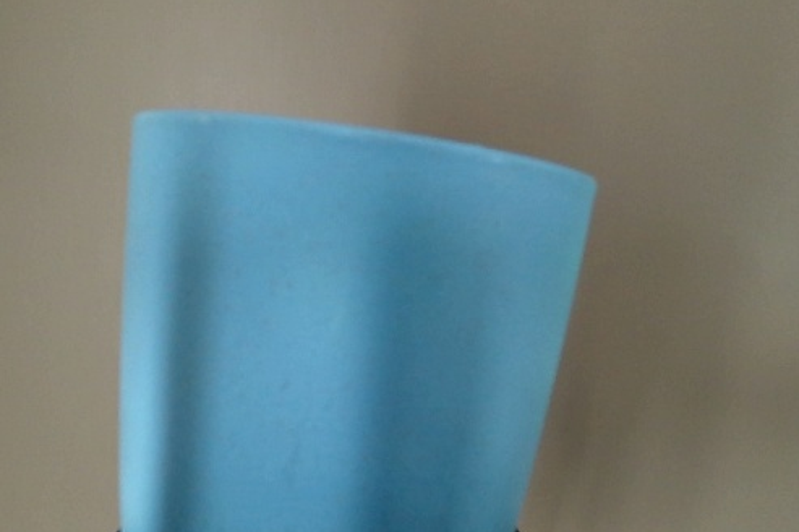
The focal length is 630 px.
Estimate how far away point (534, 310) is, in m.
0.12
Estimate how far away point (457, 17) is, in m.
0.50
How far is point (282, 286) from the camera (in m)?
0.10
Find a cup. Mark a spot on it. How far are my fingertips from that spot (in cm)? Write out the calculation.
Where the fingertips would meet: at (328, 497), depth ≈ 16.4 cm
Cup: at (347, 302), depth ≈ 10.2 cm
Forward = object depth − fingertip depth = 10.2 − 16.4 = -6.2 cm
Right of the fingertips ≈ 0.7 cm
Down from the fingertips ≈ -5.5 cm
Distance = √(forward² + right² + down²) = √((-6.2)² + 0.7² + (-5.5)²) = 8.3 cm
